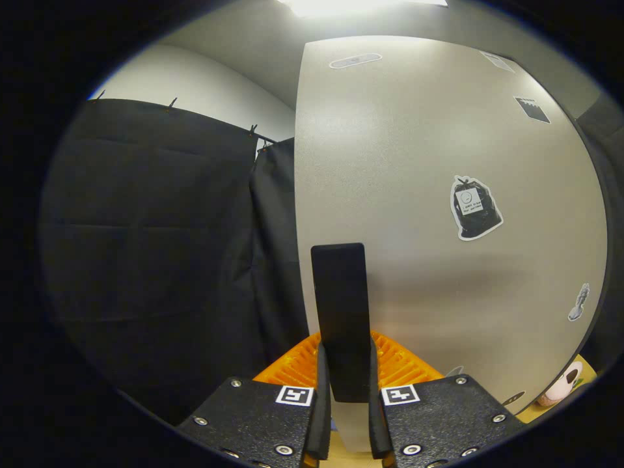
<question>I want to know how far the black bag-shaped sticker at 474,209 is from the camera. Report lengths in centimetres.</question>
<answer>12.4 centimetres</answer>
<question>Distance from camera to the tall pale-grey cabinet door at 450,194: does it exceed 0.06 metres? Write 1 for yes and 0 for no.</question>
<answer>1</answer>
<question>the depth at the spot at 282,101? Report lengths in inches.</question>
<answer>70.6 inches</answer>
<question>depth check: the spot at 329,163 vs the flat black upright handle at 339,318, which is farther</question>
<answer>the spot at 329,163</answer>
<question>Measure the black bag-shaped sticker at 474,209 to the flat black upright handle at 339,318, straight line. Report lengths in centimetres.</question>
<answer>13.8 centimetres</answer>
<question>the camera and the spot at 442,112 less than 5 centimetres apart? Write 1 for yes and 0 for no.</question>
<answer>0</answer>
